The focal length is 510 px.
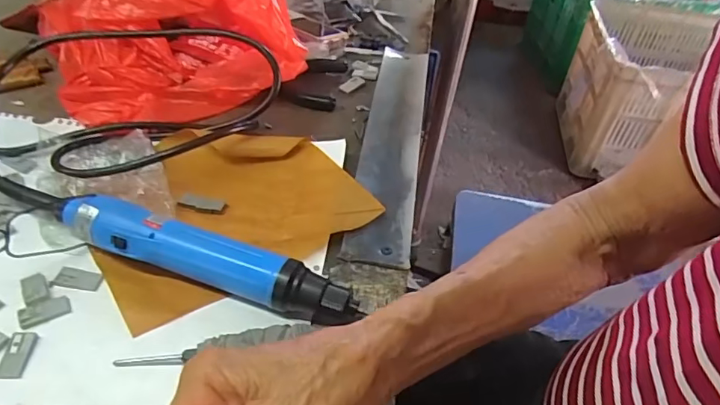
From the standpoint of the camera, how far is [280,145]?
0.45 meters

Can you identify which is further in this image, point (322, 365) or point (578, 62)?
point (578, 62)

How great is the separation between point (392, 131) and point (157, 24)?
27.1 centimetres

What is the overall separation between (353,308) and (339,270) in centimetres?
5.1

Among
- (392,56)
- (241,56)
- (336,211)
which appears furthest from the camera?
(392,56)

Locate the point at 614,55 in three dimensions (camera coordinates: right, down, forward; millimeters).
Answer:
(669, -385, 1366)

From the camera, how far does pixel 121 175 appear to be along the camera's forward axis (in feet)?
1.28

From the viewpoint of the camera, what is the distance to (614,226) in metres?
0.31

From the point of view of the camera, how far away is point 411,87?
0.56 meters

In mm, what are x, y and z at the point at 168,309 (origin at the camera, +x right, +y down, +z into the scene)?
(-123, 69, 328)

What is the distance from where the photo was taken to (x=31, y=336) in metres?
0.31

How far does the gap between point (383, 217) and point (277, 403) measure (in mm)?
221

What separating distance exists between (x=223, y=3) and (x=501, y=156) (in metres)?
1.26

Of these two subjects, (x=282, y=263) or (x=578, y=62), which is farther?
(x=578, y=62)

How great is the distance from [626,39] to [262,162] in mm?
1634

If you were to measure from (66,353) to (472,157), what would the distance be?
4.715ft

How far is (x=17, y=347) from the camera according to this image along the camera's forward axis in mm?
303

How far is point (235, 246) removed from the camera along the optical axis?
0.33 meters

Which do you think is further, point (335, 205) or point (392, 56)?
point (392, 56)

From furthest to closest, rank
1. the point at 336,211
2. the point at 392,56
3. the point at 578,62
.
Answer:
the point at 578,62, the point at 392,56, the point at 336,211

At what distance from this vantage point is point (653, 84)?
1.35 m

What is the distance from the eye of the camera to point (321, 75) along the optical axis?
57.2 centimetres

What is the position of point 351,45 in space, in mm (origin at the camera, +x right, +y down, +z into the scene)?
(-10, -189, 625)
